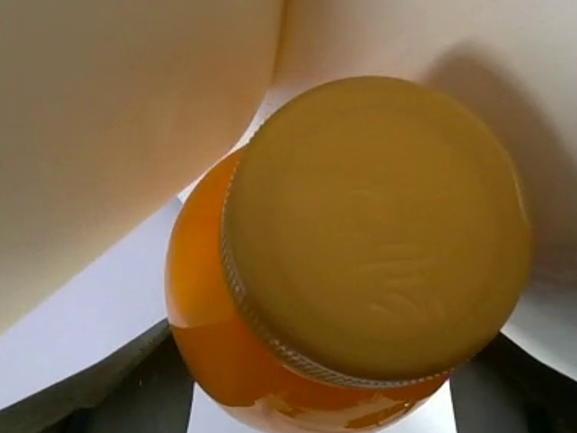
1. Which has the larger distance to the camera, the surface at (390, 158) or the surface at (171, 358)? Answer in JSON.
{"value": "surface at (171, 358)"}
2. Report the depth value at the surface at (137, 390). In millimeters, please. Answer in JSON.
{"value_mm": 107}
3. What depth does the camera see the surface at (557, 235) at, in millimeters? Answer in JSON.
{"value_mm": 100}
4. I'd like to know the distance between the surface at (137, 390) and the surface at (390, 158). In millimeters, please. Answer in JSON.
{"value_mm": 60}
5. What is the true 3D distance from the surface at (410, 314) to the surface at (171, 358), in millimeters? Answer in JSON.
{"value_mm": 63}
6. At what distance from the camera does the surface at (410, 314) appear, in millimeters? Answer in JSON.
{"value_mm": 81}
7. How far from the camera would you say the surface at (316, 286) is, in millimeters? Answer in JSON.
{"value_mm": 81}
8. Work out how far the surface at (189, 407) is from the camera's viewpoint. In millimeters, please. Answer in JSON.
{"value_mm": 138}
